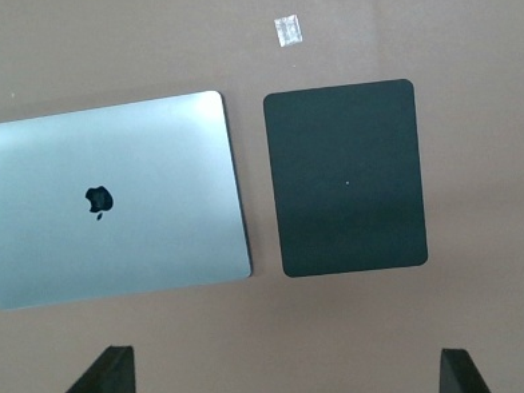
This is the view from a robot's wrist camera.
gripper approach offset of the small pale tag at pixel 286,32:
41 cm.
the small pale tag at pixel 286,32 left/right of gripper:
Left.
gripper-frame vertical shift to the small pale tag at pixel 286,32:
17 cm up.
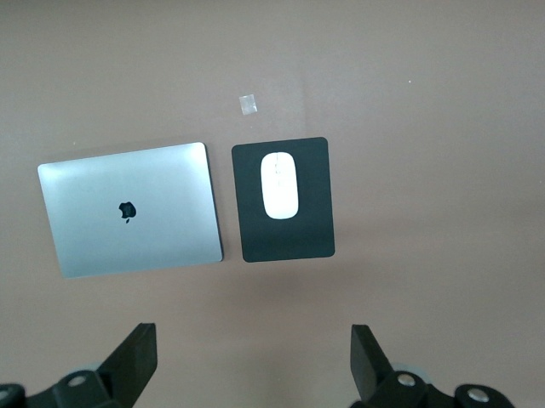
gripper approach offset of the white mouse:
41 cm.
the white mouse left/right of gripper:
Right.
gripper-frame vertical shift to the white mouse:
6 cm up.
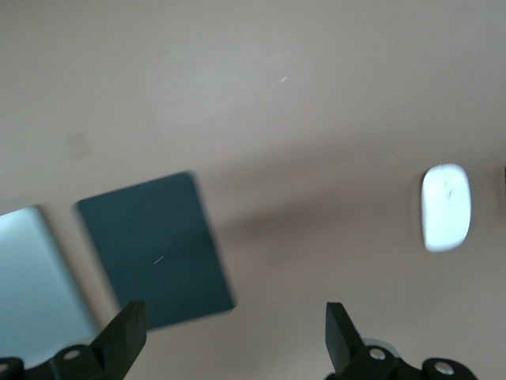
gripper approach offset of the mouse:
24 cm.
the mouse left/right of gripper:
Right.
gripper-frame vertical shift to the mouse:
2 cm up.
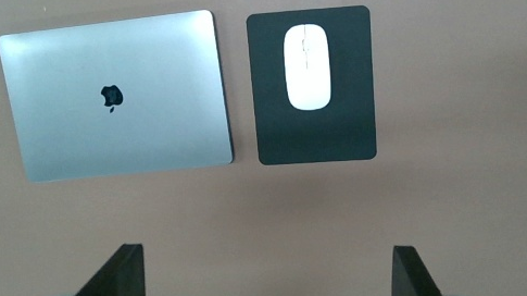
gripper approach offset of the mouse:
41 cm.
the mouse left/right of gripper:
Right.
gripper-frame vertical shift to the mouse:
6 cm up.
